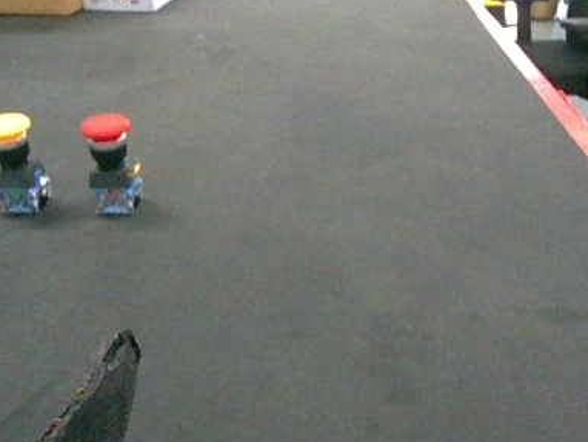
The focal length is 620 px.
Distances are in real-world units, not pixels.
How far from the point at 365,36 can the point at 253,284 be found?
0.70m

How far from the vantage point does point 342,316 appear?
1.352ft

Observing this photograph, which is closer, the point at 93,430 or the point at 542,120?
the point at 93,430

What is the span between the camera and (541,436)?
32.4cm

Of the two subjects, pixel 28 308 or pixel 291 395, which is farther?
pixel 28 308

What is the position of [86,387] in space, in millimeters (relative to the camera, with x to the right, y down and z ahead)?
(-28, 22, 85)

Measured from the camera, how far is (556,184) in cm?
57.8

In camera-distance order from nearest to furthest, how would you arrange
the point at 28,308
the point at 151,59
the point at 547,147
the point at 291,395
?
the point at 291,395, the point at 28,308, the point at 547,147, the point at 151,59

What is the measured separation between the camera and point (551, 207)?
0.54 meters

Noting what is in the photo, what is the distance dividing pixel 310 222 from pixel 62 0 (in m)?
0.84

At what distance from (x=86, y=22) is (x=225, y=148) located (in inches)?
24.01

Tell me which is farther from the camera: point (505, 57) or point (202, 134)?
point (505, 57)

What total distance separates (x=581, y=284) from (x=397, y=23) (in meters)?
0.76

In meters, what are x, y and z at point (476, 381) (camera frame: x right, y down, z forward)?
(0.108, 0.095, 0.360)

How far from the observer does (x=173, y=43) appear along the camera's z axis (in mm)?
988

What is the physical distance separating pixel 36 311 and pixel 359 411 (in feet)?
0.75

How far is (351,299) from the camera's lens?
42.7cm

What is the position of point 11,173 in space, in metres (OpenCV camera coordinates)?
(-0.228, -0.039, 0.512)

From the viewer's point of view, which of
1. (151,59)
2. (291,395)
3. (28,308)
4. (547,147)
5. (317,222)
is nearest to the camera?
(291,395)

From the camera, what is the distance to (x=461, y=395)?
1.150 ft

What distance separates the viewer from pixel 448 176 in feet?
1.95

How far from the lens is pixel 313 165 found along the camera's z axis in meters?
0.61

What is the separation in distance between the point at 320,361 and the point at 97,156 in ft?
0.83
